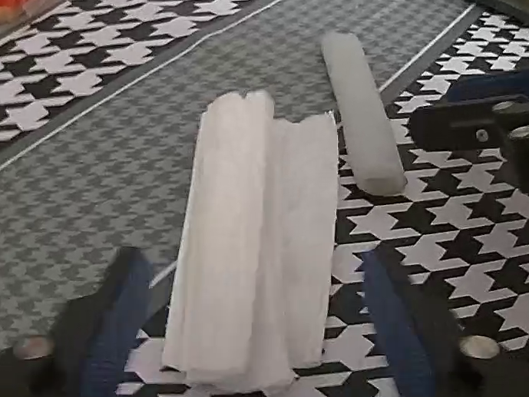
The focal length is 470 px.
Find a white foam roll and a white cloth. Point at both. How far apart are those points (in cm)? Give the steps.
White foam roll: pixel (372, 150), depth ≈ 19.7 cm
White cloth: pixel (252, 278), depth ≈ 15.1 cm
Gap in the image plane ≈ 6.5 cm
Depth gap = 19.7 - 15.1 = 4.6 cm
Total distance = √(gap in the image plane² + depth gap²) = √(6.5² + 4.6²) = 8.0 cm
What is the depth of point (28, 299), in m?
0.158
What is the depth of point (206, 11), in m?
0.304
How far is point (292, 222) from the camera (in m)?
0.175
